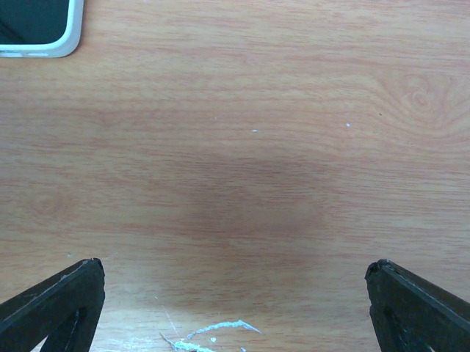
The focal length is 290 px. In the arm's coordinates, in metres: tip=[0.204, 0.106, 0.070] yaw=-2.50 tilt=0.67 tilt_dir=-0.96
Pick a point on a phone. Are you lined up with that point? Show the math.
Phone: at (38, 28)
Spot straight below the gripper: (232, 260)
Gap right in the image ~ -0.115 m
Gap up in the image ~ 0.132 m
Image right, in the arm's axes = (cos(yaw), sin(yaw)) = (cos(-2.50), sin(-2.50)) = (-0.801, -0.598)
Image up, in the arm's axes = (-sin(yaw), cos(yaw)) = (0.598, -0.801)
Move = gap right * image right + gap up * image up = -0.115 * (-0.801, -0.598) + 0.132 * (0.598, -0.801) = (0.171, -0.037) m
Goal = tip + move = (0.204, 0.106) + (0.171, -0.037) = (0.375, 0.069) m
Distance to move = sqrt(0.171**2 + (-0.037)**2) = 0.175 m
Lined up (within 0.02 m)? 0.175 >= 0.02, so no
